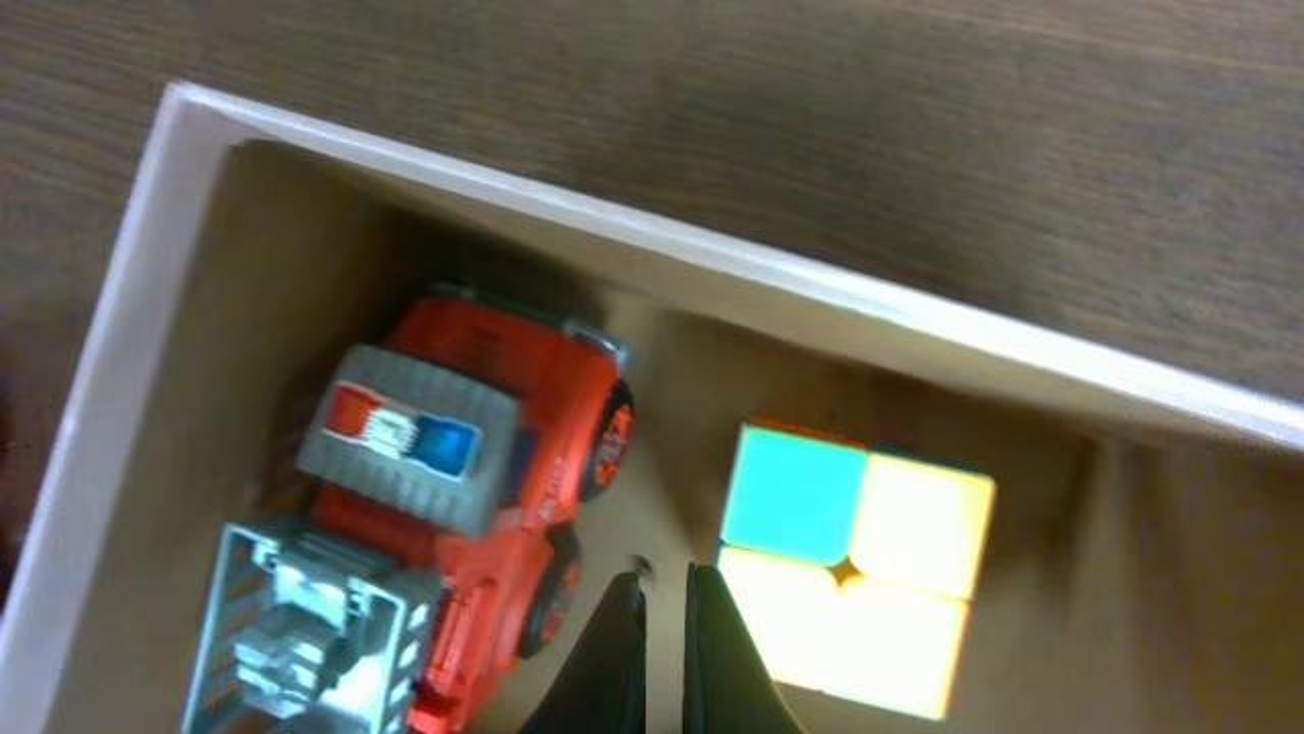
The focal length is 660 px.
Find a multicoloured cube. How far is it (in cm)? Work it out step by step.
Pixel: (852, 531)
Edges: (723, 543), (970, 598)
Size in pixels = sqrt((970 - 723)**2 + (598 - 543)**2) = 253 px
Real size ~ 5.3 cm
Depth = focal length * real size / size in pixels = 660 * 5.3 / 253 = 13.8 cm
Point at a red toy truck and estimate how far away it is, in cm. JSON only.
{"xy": [388, 598], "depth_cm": 11.6}
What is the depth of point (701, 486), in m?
0.19
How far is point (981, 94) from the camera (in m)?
0.18
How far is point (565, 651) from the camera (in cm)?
19.0
